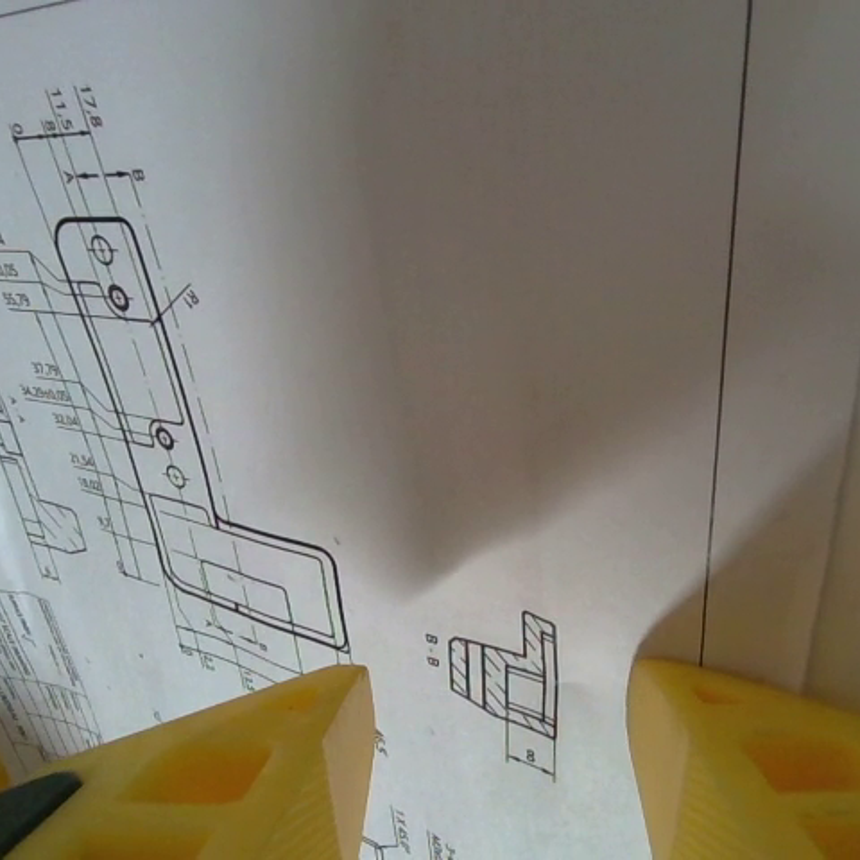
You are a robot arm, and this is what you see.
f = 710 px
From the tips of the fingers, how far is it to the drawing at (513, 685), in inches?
0.3
